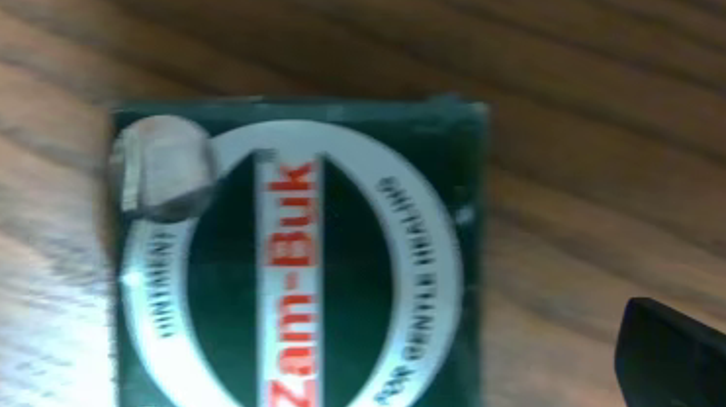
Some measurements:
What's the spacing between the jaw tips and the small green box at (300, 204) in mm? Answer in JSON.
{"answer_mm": 27}
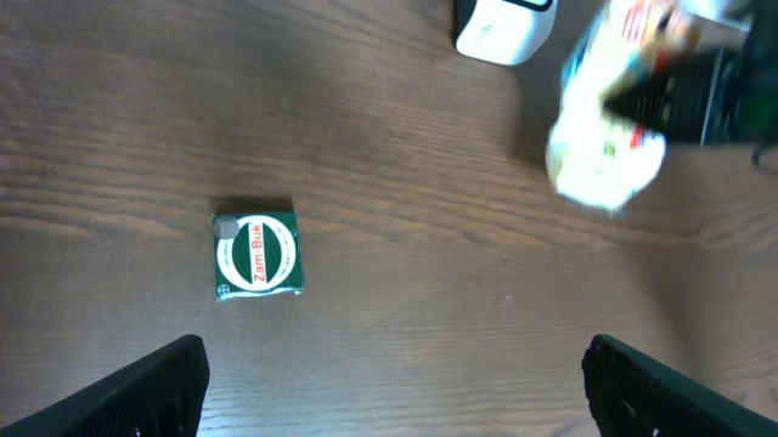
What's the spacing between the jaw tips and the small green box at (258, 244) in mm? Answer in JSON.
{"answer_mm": 223}
